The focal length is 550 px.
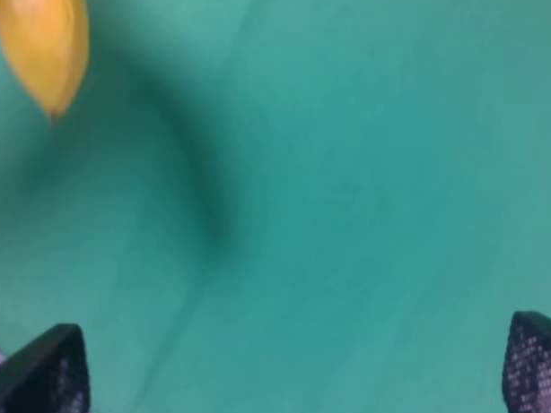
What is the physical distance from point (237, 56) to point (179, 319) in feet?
0.608

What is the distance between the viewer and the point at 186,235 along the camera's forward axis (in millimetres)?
376

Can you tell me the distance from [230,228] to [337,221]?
0.076 metres

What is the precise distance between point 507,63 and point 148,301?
304 millimetres

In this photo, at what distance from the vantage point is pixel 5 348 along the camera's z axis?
36.6cm

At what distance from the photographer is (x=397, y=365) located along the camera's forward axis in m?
0.386

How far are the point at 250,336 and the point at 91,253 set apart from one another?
12.1 cm

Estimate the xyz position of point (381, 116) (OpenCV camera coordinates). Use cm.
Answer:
(7.5, -6.4, 38.8)

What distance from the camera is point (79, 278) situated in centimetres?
36.9

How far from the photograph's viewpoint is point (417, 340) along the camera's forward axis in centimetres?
38.7

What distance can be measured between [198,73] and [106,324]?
0.599ft

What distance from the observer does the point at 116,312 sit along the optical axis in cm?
37.1

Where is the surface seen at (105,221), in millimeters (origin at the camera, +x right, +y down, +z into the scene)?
(-115, 10, 371)

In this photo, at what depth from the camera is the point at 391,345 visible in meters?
0.386

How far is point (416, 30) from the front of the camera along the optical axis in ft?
1.280

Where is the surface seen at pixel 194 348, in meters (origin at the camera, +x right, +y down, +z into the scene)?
(-0.055, 0.097, 0.375)

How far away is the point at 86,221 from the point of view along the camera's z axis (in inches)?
14.58

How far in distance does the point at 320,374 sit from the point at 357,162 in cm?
15.0
